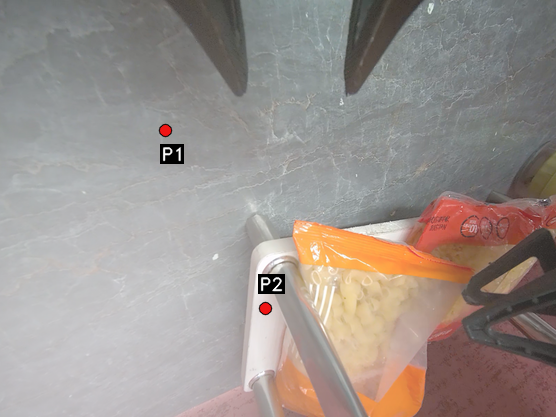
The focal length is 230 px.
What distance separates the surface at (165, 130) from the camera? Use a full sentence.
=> The camera sees the surface at (165, 130) at a depth of 0.171 m.
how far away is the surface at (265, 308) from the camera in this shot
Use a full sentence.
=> Seen from the camera, the surface at (265, 308) lies at a depth of 0.205 m.
